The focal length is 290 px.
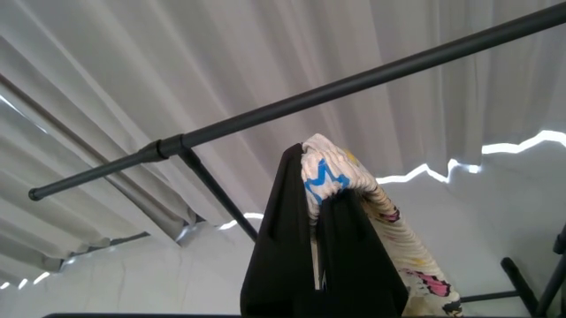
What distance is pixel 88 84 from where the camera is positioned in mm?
1096

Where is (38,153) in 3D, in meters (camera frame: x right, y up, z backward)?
(-1.166, 0.042, -1.353)

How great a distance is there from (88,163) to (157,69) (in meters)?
0.671

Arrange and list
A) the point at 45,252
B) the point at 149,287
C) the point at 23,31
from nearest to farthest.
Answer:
the point at 23,31 → the point at 149,287 → the point at 45,252

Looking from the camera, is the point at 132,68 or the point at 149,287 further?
the point at 149,287

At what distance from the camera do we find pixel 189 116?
4.103ft

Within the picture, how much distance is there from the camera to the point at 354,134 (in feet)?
4.441

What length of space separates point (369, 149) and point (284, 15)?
0.765m

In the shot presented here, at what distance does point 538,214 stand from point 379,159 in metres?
0.674

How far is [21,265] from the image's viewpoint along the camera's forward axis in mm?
1970

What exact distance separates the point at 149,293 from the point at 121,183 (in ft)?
2.211

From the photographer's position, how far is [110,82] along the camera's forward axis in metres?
1.117

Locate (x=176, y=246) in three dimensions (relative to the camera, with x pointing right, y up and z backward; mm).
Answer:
(-665, -531, -1798)

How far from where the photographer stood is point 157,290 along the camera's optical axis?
5.436 feet

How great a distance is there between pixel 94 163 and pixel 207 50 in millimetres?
842

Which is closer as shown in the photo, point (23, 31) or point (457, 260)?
point (23, 31)

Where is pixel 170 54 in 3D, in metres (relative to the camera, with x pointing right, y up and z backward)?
(-0.415, 0.399, -1.055)

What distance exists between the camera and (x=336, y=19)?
3.256 feet

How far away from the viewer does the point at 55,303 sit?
190.2 centimetres

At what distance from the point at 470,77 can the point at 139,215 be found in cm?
179.7

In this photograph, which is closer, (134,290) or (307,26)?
(307,26)

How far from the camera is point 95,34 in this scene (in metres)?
0.996

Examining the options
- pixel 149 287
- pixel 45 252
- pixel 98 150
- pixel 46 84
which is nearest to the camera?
pixel 46 84
